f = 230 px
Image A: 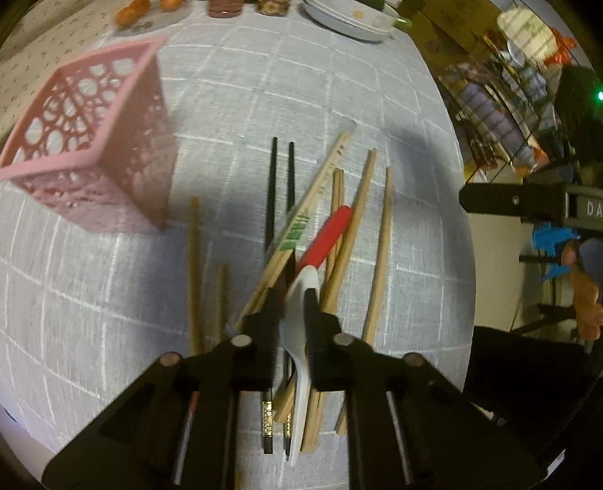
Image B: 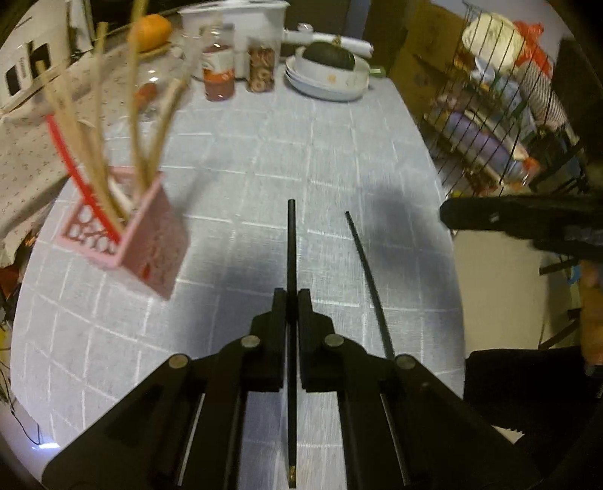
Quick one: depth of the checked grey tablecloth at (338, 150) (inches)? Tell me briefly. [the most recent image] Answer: I'd estimate 12.4 in.
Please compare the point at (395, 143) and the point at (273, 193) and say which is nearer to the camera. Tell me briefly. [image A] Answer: Going with the point at (273, 193).
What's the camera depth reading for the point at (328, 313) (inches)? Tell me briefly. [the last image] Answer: It's 8.3 in away.
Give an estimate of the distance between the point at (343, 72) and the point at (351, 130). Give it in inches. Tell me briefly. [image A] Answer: approx 4.1 in
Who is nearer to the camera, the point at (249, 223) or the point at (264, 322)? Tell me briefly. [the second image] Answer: The point at (264, 322), I think.
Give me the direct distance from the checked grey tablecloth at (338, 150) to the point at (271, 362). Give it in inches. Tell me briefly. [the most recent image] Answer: Best guess: 12.1 in.
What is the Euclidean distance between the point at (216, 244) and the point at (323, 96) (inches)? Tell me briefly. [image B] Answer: approx 13.1 in
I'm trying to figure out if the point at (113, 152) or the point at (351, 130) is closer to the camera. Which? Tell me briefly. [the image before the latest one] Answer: The point at (113, 152), I think.
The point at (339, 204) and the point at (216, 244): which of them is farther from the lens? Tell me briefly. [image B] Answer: The point at (339, 204) is farther.
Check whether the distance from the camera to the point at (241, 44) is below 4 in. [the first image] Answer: No.
